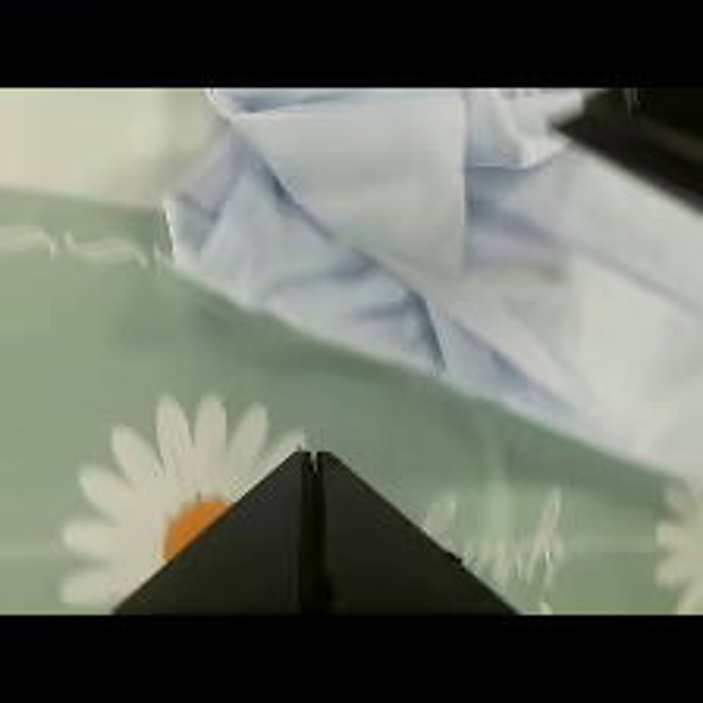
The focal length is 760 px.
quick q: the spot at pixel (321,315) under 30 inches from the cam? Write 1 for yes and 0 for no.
1

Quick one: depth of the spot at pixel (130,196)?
12 inches

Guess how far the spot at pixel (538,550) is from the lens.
15 inches

